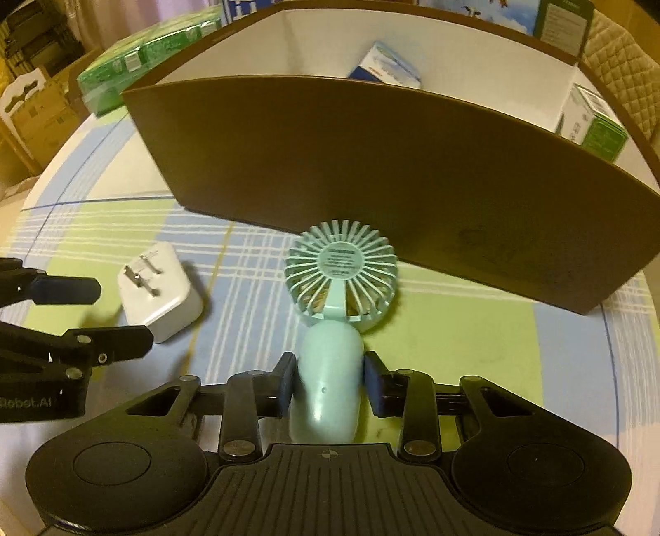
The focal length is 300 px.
please estimate depth for the fan at <340, 273>
Report lengths in cm. Tell me briefly.
Its depth is about 14.5 centimeters.
Which is at less depth: the adapter at <159, 293> or the box at <371, 165>? Tell me briefly.
Should be the box.
Calculate the distance from the adapter at <159, 293> to the box at <371, 165>. Report lengths in cm. Tell me briefly.
Roughly 14.2 centimeters.
